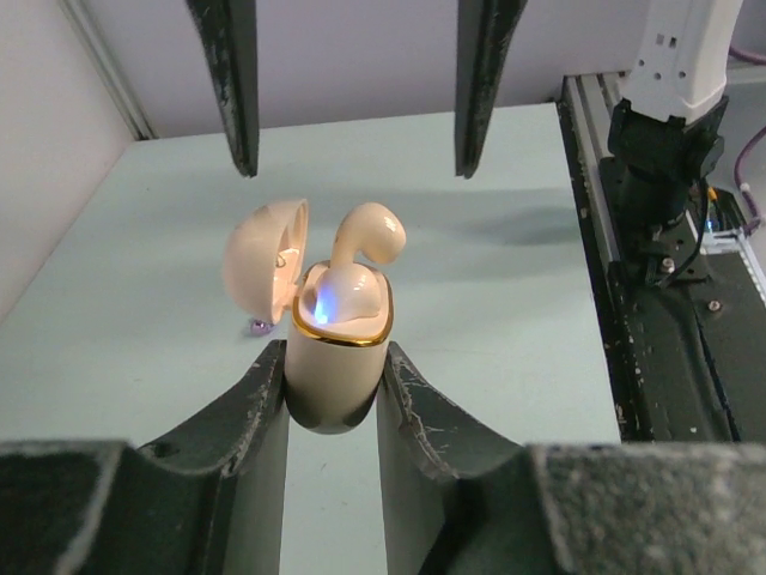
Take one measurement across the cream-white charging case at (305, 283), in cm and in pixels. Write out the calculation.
Actual size ≈ 5.1 cm
Endpoints: (266, 206), (370, 407)
Apparent size = √((370 - 266)² + (407 - 206)²) = 226 px
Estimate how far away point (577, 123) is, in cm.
69.4
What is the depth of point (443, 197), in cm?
64.9
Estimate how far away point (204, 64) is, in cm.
84.3
